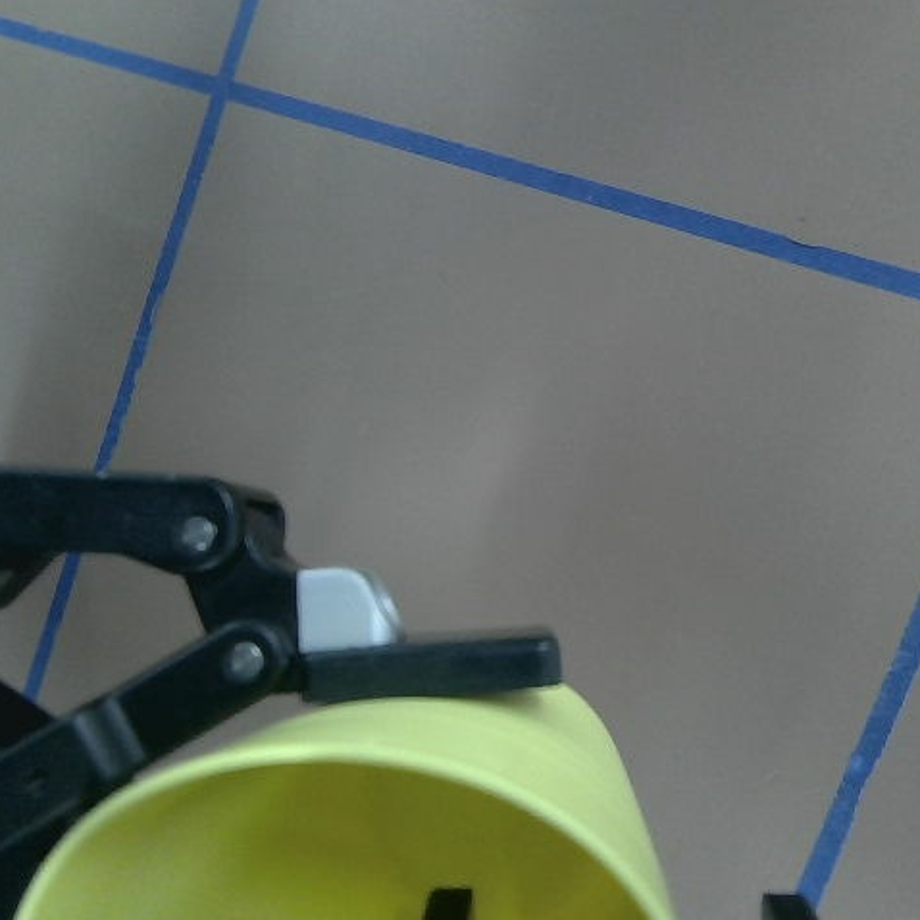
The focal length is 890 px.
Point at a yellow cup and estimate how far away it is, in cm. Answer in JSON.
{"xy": [357, 809], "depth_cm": 17.9}
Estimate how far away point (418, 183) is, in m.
0.418
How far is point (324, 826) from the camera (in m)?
0.178
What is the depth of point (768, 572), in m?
0.363
